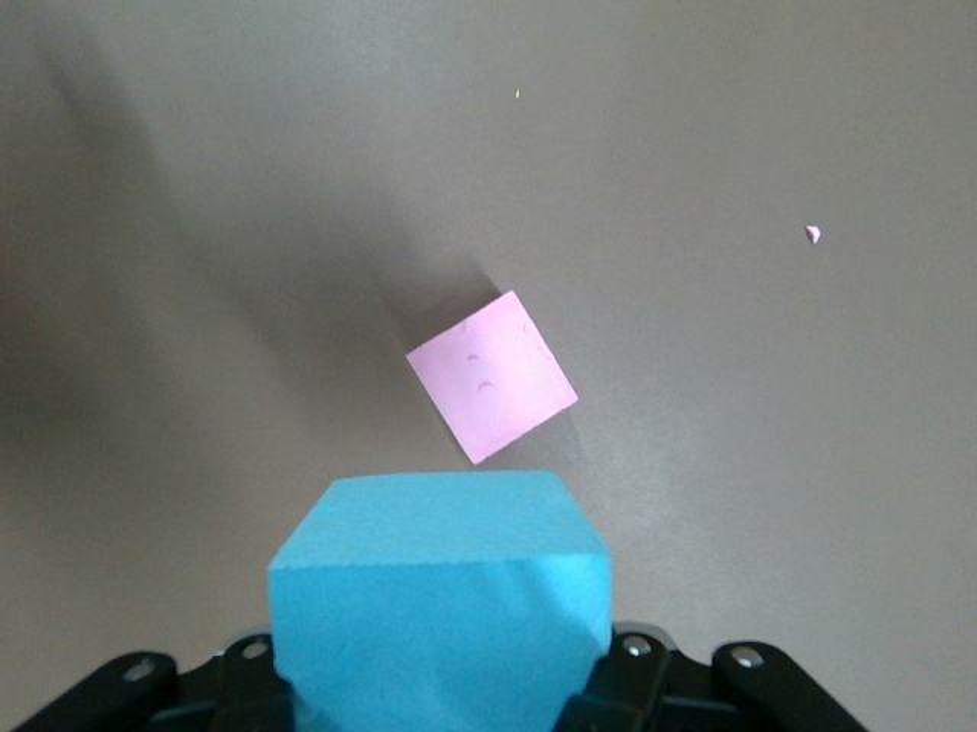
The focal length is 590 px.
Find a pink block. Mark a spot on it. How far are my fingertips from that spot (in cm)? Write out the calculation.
Where the fingertips would meet: at (453, 583), depth ≈ 16.4 cm
Pink block: at (492, 375), depth ≈ 28.0 cm
Forward = object depth − fingertip depth = 28.0 − 16.4 = 11.6 cm
Right of the fingertips ≈ 1.1 cm
Down from the fingertips ≈ -5.6 cm
Straight-line distance = √(forward² + right² + down²) = √(11.6² + 1.1² + (-5.6)²) = 12.9 cm
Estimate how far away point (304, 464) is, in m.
0.34
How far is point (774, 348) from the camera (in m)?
0.34
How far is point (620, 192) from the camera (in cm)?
33.3
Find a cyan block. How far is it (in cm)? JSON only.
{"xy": [443, 603], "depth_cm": 9.7}
